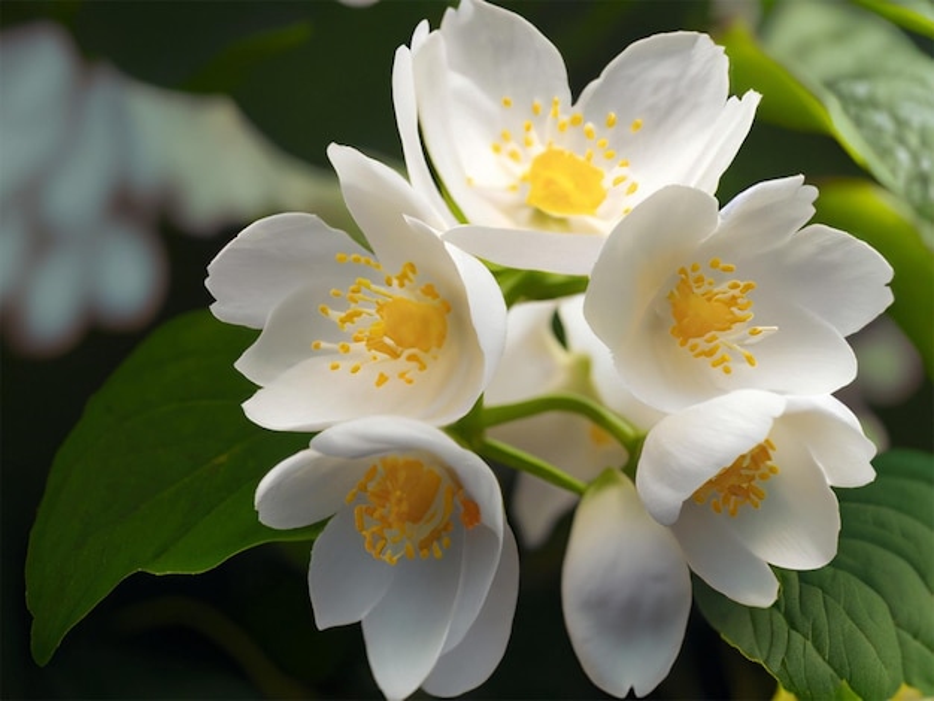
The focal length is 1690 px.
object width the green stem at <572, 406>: 0.2 cm
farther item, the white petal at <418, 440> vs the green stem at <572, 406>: the green stem
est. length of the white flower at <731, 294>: 3.1 cm
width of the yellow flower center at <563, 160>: 1.7 cm
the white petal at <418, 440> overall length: 1.7 cm
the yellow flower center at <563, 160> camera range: 19.0 cm
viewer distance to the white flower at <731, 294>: 17.5 cm
